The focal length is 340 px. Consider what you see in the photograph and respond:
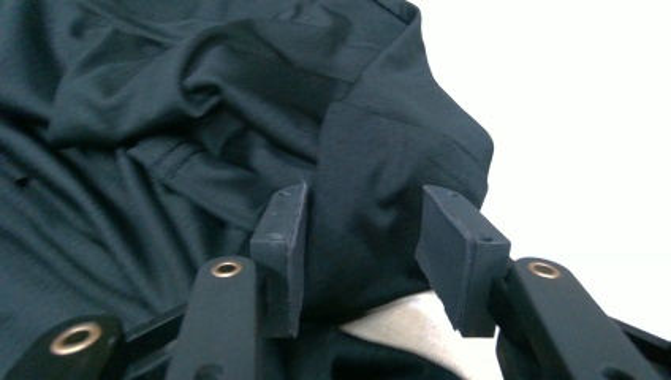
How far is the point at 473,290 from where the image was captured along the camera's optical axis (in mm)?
74

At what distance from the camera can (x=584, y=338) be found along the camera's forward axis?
5.2 cm

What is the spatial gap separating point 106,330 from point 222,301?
0.019 metres

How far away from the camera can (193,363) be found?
0.155 ft

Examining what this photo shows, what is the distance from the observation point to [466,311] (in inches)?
2.98

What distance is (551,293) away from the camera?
2.42 inches

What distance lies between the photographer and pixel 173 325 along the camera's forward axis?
67 millimetres

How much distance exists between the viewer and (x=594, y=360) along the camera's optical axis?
1.87 inches

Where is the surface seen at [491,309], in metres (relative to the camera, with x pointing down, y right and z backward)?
(0.025, 0.034, -0.073)

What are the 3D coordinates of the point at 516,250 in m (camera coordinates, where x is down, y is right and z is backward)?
(0.024, 0.074, -0.138)

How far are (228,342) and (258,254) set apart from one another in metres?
0.024

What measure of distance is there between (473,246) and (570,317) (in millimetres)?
21

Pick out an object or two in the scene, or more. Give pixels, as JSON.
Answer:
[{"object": "shirt", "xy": [396, 159]}]

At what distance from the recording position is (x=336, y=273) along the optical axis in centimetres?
11.3
